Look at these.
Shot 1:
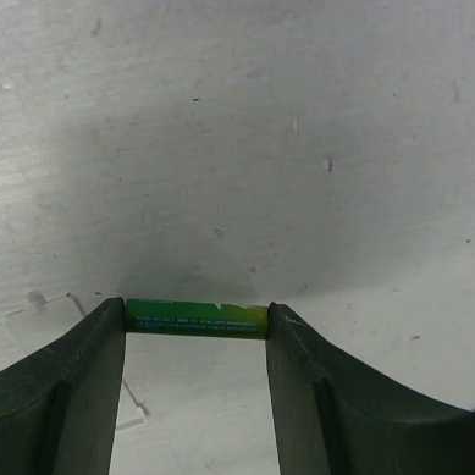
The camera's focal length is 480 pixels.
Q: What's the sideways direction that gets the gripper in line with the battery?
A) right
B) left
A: B
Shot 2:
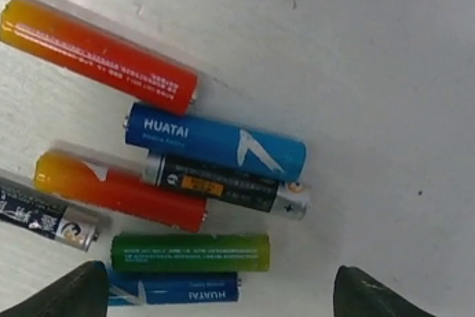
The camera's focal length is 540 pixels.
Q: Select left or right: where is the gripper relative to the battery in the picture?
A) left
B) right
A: B
